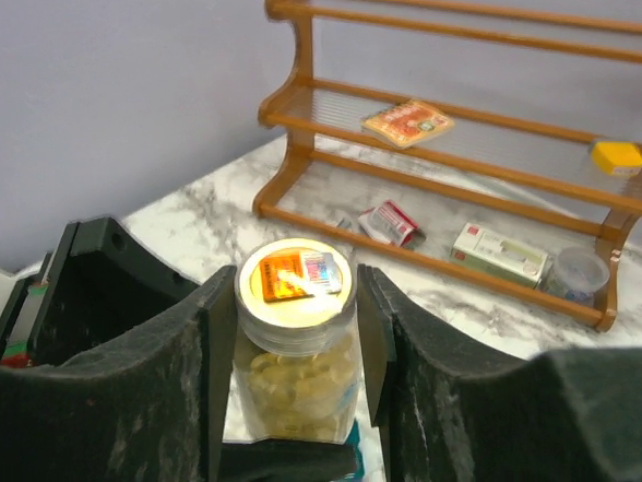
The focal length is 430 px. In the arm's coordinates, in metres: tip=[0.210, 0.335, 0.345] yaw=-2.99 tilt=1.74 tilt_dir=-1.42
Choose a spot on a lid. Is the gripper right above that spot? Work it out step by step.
Lid: at (296, 275)
Where the gripper would land: (299, 274)
Offset right in the image ≈ 0.000 m
Offset up in the image ≈ -0.007 m
Image right, in the arm's axes = (cos(yaw), sin(yaw)) = (cos(-2.99), sin(-2.99)) = (-0.989, -0.151)
Image up, in the arm's axes = (-sin(yaw), cos(yaw)) = (0.151, -0.989)
Move = offset right * image right + offset up * image up = 0.000 * (-0.989, -0.151) + (-0.007) * (0.151, -0.989) = (-0.001, 0.007) m
Goal = tip + move = (0.210, 0.335) + (-0.001, 0.007) = (0.209, 0.342) m
Distance to move = sqrt((-0.001)^2 + 0.007^2) = 0.007 m
Lined up (within 0.02 m)? 0.007 < 0.02, so yes
